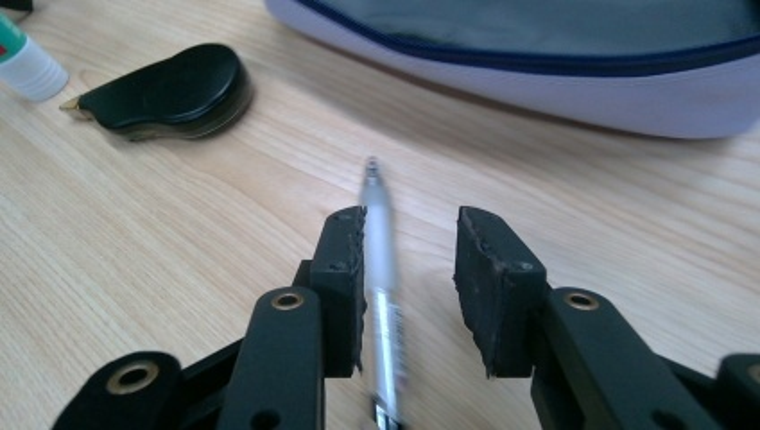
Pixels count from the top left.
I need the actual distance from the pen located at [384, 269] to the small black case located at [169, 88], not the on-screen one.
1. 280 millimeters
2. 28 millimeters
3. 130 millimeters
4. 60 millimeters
3. 130 millimeters
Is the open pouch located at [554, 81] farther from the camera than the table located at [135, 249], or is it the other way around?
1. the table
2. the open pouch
1. the table
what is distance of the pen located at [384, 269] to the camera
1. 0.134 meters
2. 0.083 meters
1. 0.134 meters
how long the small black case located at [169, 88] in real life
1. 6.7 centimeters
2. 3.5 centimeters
1. 6.7 centimeters
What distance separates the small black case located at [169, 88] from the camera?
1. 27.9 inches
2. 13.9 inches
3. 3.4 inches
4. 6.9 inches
4. 6.9 inches
